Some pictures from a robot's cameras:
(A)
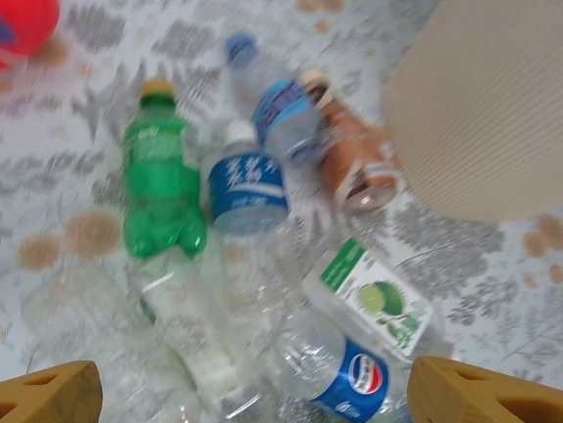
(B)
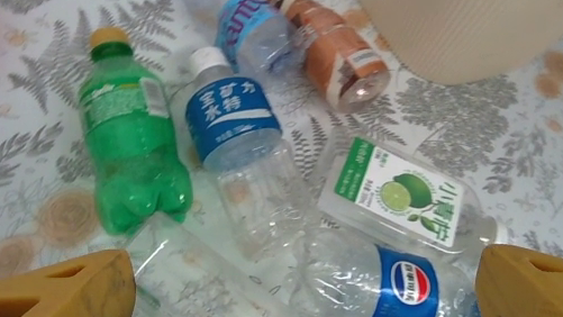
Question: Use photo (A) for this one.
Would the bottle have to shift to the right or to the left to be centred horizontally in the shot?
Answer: Right.

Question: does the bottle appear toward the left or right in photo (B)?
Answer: Left.

